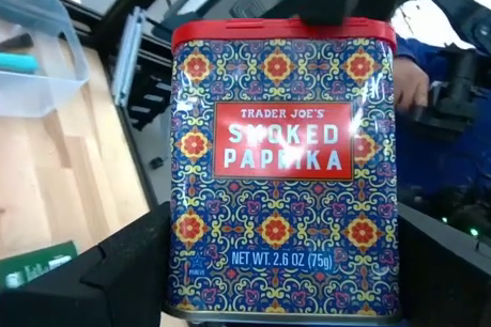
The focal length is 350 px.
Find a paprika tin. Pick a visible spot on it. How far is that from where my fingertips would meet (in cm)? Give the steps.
Where the fingertips would meet: pixel (274, 214), depth ≈ 11.0 cm
Paprika tin: pixel (286, 257), depth ≈ 8.7 cm
Forward = object depth - fingertip depth = 8.7 - 11.0 = -2.3 cm
Right of the fingertips ≈ 0.1 cm
Down from the fingertips ≈ 0.7 cm
Straight-line distance = √(forward² + right² + down²) = √((-2.3)² + 0.1² + 0.7²) = 2.4 cm
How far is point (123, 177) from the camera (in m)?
0.472
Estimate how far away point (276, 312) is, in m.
0.085
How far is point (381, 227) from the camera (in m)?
0.087
